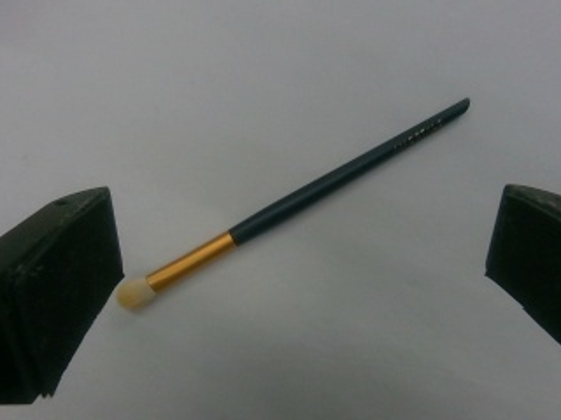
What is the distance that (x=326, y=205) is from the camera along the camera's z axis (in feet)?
0.505

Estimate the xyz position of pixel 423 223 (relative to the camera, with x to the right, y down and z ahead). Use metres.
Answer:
(0.056, 0.005, 0.150)

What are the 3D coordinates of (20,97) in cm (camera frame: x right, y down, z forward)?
(-12.0, -5.2, 17.3)

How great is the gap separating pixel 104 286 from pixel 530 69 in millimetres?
182

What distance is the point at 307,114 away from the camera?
163 mm

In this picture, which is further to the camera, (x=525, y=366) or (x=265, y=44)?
(x=265, y=44)

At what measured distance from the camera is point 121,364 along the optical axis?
145 mm

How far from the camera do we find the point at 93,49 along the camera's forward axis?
177 mm

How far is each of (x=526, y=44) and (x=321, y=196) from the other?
0.112 meters

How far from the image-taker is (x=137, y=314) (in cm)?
14.9

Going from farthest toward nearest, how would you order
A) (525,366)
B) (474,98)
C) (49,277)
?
(474,98) → (525,366) → (49,277)

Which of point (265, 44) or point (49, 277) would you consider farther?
point (265, 44)

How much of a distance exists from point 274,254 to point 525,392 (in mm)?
101

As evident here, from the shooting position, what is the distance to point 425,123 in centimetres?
15.7

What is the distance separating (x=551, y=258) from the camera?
7.4 centimetres

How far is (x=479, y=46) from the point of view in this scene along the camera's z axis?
6.52 inches

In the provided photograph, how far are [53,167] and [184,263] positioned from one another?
0.247 feet
